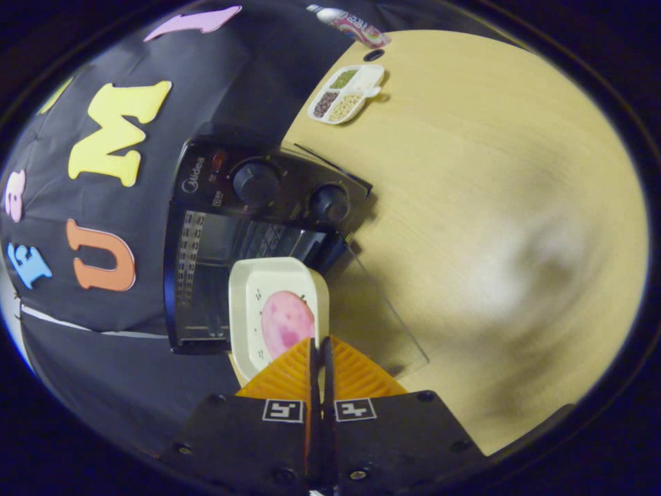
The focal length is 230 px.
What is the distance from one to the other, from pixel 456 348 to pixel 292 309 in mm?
154

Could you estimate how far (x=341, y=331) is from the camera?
0.894ft

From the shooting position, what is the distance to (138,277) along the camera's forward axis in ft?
1.82

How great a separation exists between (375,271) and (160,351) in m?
0.91

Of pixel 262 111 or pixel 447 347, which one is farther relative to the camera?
pixel 262 111

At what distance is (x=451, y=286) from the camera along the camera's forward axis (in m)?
0.17

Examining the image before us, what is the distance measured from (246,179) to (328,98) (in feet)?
0.99

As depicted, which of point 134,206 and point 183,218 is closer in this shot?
point 183,218

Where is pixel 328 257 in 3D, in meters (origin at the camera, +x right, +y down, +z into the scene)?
(-0.003, 0.013, 0.252)

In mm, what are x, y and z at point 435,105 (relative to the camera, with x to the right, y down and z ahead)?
(126, -190, 179)

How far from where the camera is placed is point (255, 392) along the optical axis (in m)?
0.07

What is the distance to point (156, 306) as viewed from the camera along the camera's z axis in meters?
0.65

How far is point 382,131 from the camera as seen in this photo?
0.24m

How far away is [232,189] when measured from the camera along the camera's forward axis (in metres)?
0.15

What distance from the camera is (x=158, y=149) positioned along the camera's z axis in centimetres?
40.2

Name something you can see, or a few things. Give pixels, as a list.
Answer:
- electric oven [260,227]

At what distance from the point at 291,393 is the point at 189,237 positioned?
0.17m
